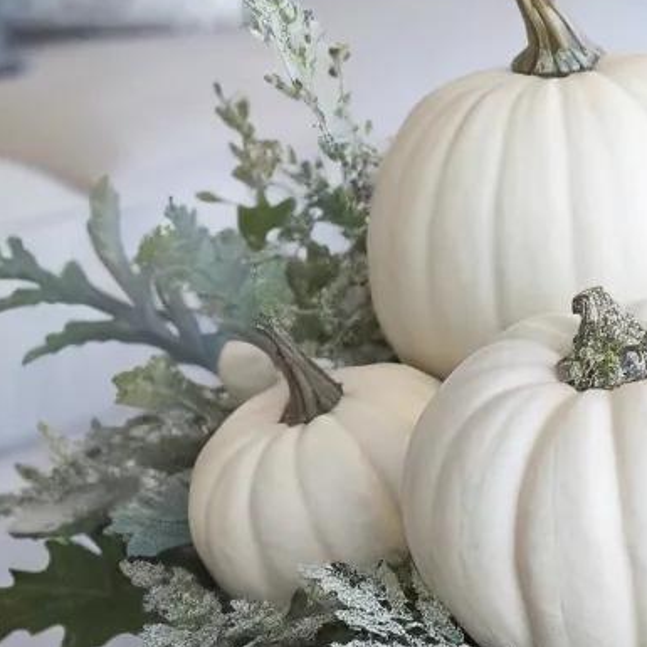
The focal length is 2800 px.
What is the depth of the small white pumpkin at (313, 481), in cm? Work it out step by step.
Opposite edges: (286, 334), (235, 599)
Real size ≈ 9.1 cm
Apparent size = √((286 − 235)² + (599 − 334)²) = 270 px
Depth = focal length × real size / apparent size = 2800 × 9.1 / 270 = 94.4 cm
